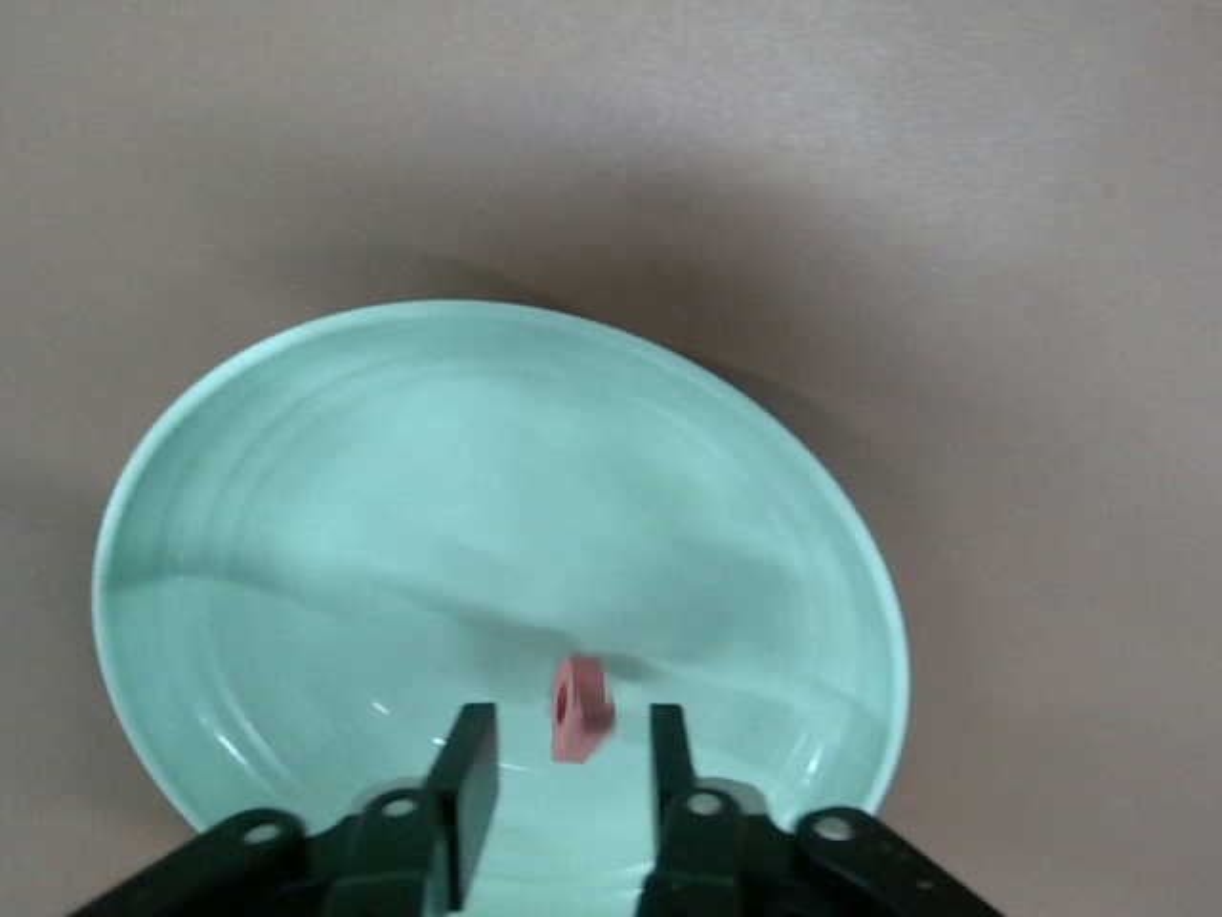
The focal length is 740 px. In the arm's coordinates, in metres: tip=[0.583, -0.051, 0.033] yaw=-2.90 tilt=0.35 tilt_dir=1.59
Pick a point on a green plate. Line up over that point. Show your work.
Green plate: at (287, 497)
Spot straight below the gripper: (580, 691)
Offset right in the picture ~ -0.072 m
Offset up in the picture ~ 0.045 m
Picture right, in the arm's axes = (cos(yaw), sin(yaw)) = (cos(-2.90), sin(-2.90)) = (-0.971, -0.239)
Picture up, in the arm's axes = (-sin(yaw), cos(yaw)) = (0.239, -0.971)
Move = offset right * picture right + offset up * picture up = -0.072 * (-0.971, -0.239) + 0.045 * (0.239, -0.971) = (0.081, -0.026) m
New position = tip + move = (0.583, -0.051) + (0.081, -0.026) = (0.664, -0.077) m
Distance to move = sqrt(0.081**2 + (-0.026)**2) = 0.085 m
Lined up to begin with (within 0.02 m)? 0.085 >= 0.02, so no
